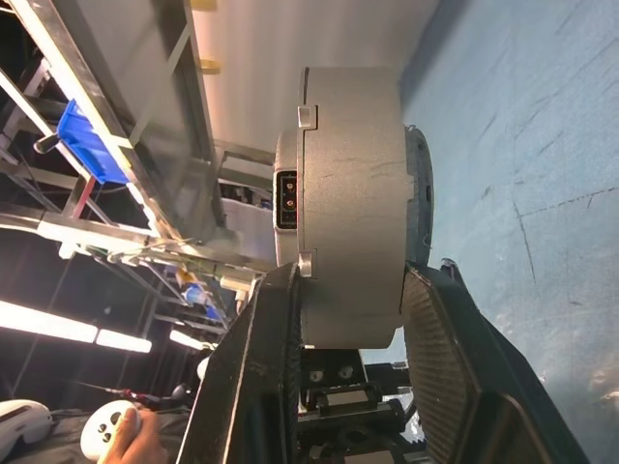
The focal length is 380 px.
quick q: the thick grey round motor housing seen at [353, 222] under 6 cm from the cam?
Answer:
No.
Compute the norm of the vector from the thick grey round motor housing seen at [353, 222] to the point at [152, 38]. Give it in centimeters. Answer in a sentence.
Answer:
Measured point to point, the thick grey round motor housing seen at [353, 222] and the point at [152, 38] are 56.1 cm apart.
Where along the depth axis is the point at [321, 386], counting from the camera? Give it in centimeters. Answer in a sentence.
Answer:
The estimated depth of the point at [321, 386] from the camera is 19.8 cm.
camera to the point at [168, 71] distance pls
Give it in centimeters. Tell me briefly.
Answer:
The point at [168, 71] is at a depth of 60.1 cm.
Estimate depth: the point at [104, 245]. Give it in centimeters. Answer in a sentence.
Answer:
The z-distance from the camera to the point at [104, 245] is 90.4 cm.
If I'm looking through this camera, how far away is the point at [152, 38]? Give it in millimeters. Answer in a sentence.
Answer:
Along the camera's viewing axis, the point at [152, 38] is 524 mm out.
